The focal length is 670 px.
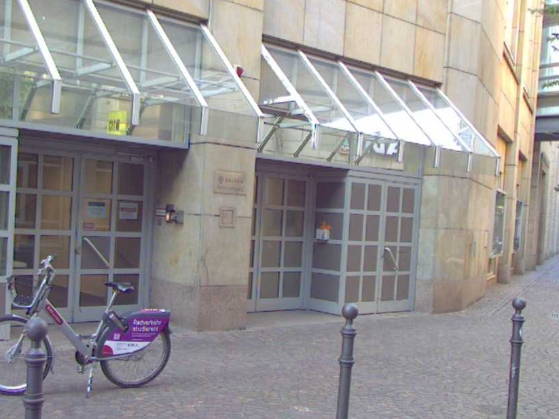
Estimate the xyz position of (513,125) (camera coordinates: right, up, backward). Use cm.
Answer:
(651, 225, -2049)

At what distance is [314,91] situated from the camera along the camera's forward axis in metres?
10.3

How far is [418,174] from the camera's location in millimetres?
12553

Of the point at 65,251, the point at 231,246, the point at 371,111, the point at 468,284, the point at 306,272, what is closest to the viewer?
the point at 65,251

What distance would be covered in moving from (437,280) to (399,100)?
3.20 meters

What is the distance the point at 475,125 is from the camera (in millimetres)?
13795

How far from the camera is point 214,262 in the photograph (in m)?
8.76

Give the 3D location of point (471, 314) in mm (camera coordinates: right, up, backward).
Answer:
(3232, -1740, -12104)

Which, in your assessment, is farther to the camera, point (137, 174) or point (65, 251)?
point (137, 174)

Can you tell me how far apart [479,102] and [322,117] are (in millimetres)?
4877

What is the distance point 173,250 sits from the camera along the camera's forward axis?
8883 millimetres

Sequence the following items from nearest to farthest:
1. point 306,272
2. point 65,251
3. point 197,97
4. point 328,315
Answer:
1. point 197,97
2. point 65,251
3. point 328,315
4. point 306,272

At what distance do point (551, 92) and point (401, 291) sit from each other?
54.5ft

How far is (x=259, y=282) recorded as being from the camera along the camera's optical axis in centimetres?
1226

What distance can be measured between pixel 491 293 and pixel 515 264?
1003cm

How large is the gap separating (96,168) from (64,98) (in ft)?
15.5

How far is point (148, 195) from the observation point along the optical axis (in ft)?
30.5

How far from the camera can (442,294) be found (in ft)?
41.4

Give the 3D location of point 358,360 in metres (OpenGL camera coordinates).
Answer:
(0.87, -1.65, -7.77)

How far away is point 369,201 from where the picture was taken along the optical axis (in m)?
11.6

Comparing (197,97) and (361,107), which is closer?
(197,97)

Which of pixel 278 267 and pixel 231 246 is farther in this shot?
pixel 278 267

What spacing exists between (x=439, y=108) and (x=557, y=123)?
50.3 feet
